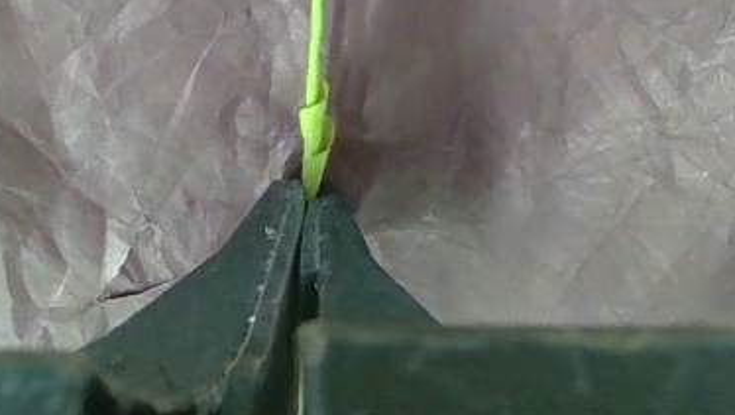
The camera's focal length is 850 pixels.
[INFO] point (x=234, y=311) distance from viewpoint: 90 mm
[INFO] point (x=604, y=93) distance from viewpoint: 133 mm
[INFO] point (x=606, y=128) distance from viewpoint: 135 mm
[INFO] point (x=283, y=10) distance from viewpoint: 129 mm
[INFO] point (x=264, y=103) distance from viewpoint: 136 mm
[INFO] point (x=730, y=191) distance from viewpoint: 137 mm
